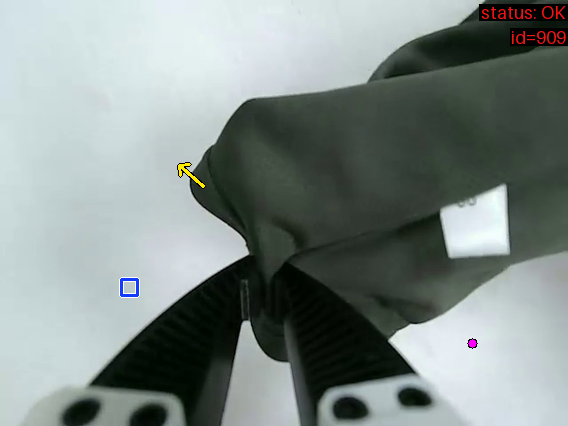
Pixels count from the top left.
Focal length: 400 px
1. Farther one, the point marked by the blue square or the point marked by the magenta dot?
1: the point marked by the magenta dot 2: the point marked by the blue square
2
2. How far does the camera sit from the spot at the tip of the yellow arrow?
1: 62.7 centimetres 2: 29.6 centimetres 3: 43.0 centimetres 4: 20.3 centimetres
2
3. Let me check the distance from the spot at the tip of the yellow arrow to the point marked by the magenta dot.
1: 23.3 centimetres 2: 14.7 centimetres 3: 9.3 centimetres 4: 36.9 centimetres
1
